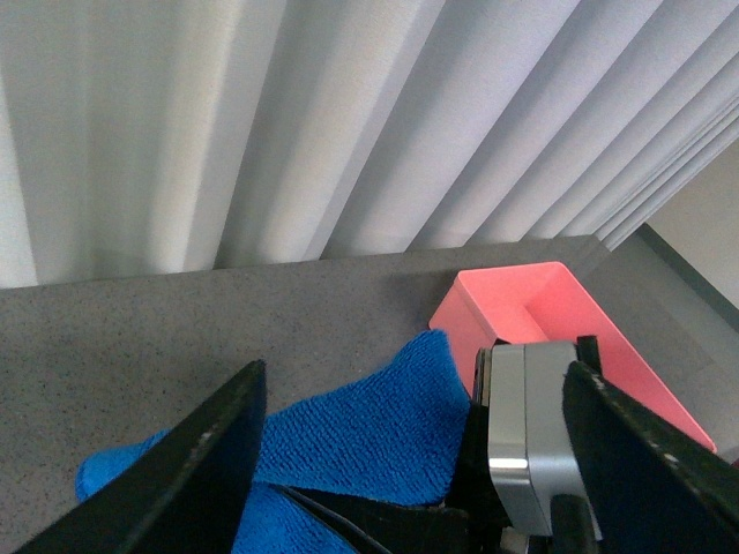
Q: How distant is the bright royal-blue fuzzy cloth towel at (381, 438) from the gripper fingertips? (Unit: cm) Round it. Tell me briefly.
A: Close to 8 cm.
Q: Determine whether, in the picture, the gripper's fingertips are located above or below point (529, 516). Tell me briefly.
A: In the picture, the gripper's fingertips are above point (529, 516).
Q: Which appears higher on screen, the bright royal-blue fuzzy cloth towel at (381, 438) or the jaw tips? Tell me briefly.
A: In the image, the jaw tips appear higher than the bright royal-blue fuzzy cloth towel at (381, 438).
